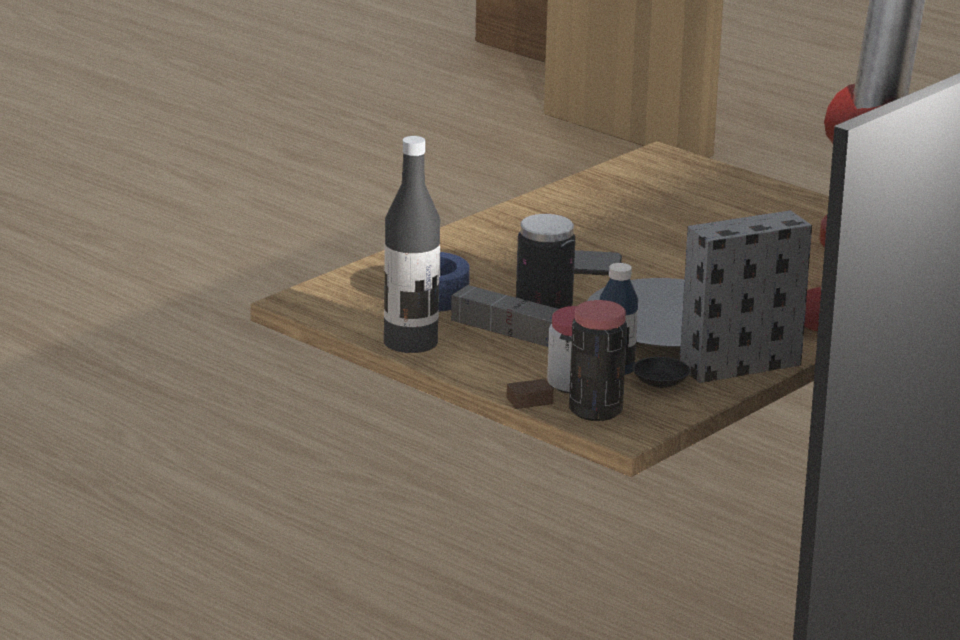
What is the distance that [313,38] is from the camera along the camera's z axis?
7.477 meters

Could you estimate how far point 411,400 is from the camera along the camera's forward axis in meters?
5.466

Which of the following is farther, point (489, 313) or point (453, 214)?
point (453, 214)

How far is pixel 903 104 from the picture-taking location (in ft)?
10.819

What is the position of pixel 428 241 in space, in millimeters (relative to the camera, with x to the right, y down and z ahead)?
(-70, -107, 3826)

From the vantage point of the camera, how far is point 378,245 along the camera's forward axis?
6.178m

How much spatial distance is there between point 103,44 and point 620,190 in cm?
320.6

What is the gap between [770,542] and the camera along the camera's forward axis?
16.316ft

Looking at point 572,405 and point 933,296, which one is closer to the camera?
point 933,296

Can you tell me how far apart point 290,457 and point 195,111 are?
1906 millimetres

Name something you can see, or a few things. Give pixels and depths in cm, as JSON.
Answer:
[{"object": "bowl", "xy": [661, 371], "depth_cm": 384.0}, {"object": "bottle", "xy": [412, 259], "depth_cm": 382.8}]

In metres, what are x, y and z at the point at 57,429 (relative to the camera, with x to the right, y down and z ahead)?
(-0.802, 0.208, 5.313)

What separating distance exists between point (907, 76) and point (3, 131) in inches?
124.93

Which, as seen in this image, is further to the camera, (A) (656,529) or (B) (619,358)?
(A) (656,529)

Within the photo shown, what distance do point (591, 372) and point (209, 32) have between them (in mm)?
4018

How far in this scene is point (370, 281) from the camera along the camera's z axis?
411.1 centimetres

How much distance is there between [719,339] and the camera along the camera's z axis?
3803 millimetres

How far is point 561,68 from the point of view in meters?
6.889
